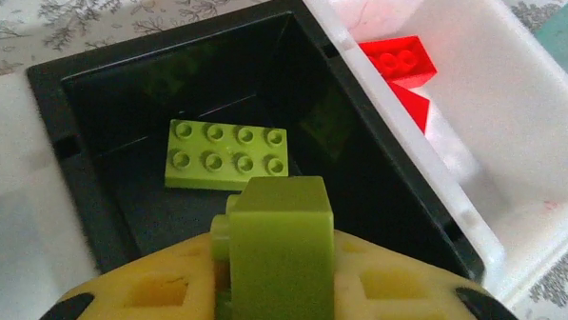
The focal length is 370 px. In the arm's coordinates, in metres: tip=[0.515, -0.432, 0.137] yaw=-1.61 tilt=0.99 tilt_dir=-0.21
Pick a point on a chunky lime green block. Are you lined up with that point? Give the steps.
Chunky lime green block: at (278, 262)
Where the gripper would land, going straight down: (273, 250)
Error right in the image ~ -0.007 m
Error up in the image ~ -0.006 m
Image right, in the arm's axes = (cos(yaw), sin(yaw)) = (cos(-1.61), sin(-1.61)) = (-0.039, -0.999)
Image up, in the arm's axes = (-sin(yaw), cos(yaw)) = (0.999, -0.039)
Move = error right * image right + error up * image up = -0.007 * (-0.039, -0.999) + (-0.006) * (0.999, -0.039) = (-0.006, 0.007) m
Target = tip + move = (0.515, -0.432) + (-0.006, 0.007) = (0.509, -0.425) m
Distance to move = sqrt((-0.006)**2 + 0.007**2) = 0.009 m
Lined up (within 0.02 m)? 0.009 < 0.02, so yes
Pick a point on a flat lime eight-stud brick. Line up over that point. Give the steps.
Flat lime eight-stud brick: at (227, 155)
Where the gripper would land, going straight down: (273, 250)
Error right in the image ~ -0.002 m
Error up in the image ~ 0.061 m
Image right, in the arm's axes = (cos(yaw), sin(yaw)) = (cos(-1.61), sin(-1.61)) = (-0.039, -0.999)
Image up, in the arm's axes = (-sin(yaw), cos(yaw)) = (0.999, -0.039)
Move = error right * image right + error up * image up = -0.002 * (-0.039, -0.999) + 0.061 * (0.999, -0.039) = (0.061, 0.000) m
Target = tip + move = (0.515, -0.432) + (0.061, 0.000) = (0.576, -0.432) m
Distance to move = sqrt(0.061**2 + 0.000**2) = 0.061 m
Lined up before moving (within 0.02 m)? 0.061 >= 0.02, so no
